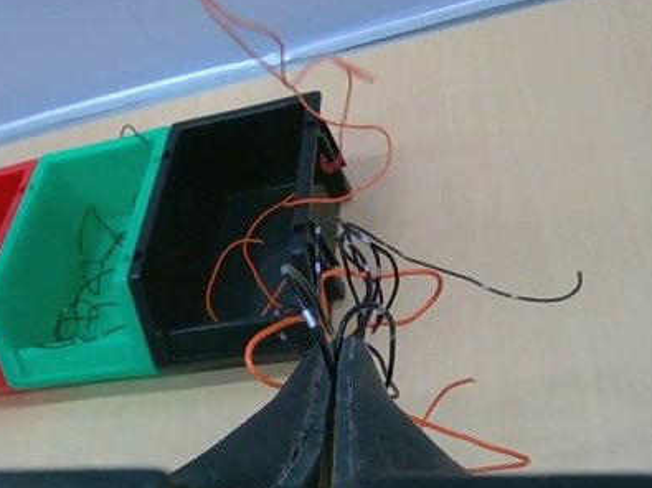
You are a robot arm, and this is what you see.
* **the surface at (433, 132) z distance from camera:** 51.1 cm
* **the surface at (458, 114) z distance from camera:** 51.3 cm
* **the surface at (423, 65) depth from viewpoint:** 56.4 cm
* **the surface at (436, 86) camera distance:** 54.2 cm
* **measured depth of the surface at (240, 253):** 49.9 cm
